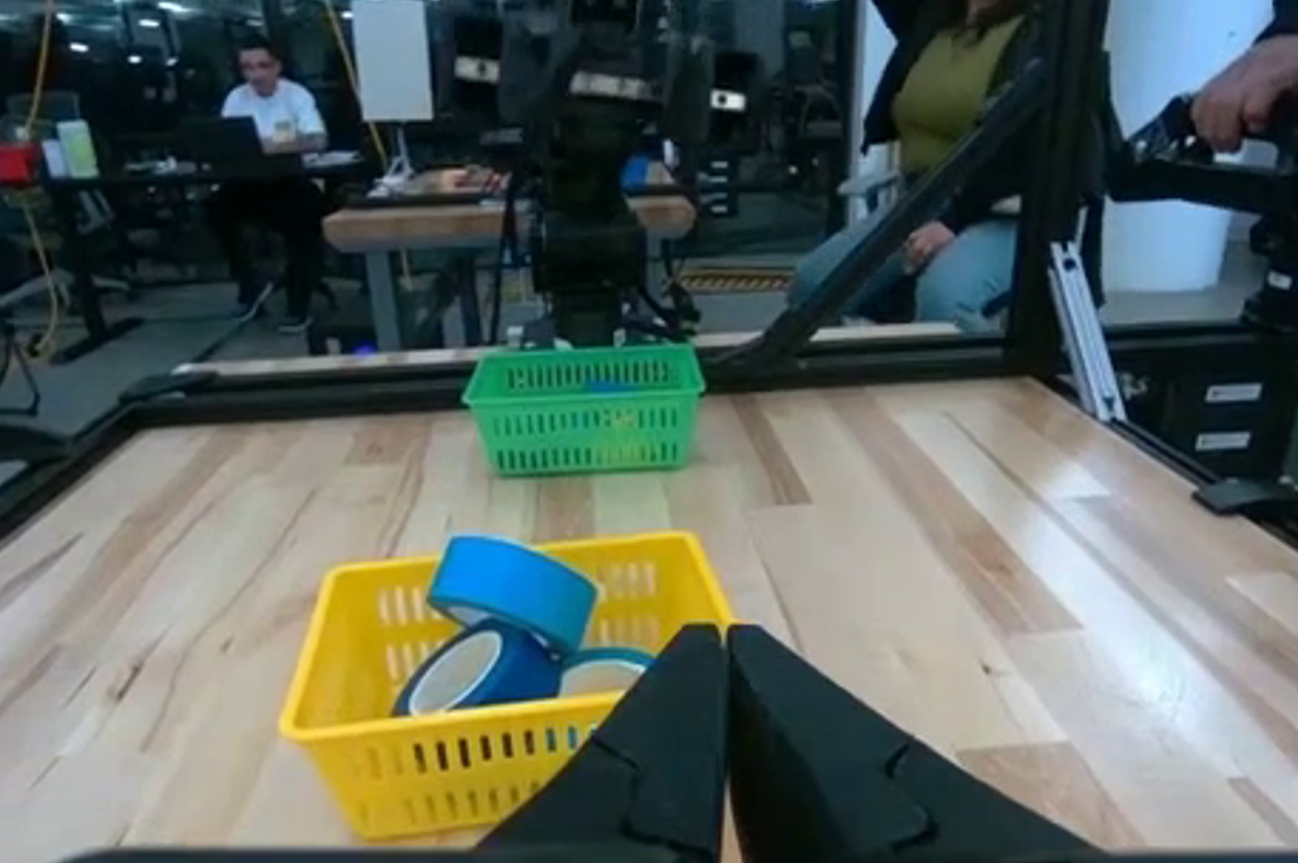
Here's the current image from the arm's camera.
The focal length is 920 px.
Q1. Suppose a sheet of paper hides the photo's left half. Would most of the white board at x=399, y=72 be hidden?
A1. yes

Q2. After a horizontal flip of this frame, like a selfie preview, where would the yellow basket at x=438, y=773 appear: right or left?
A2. right

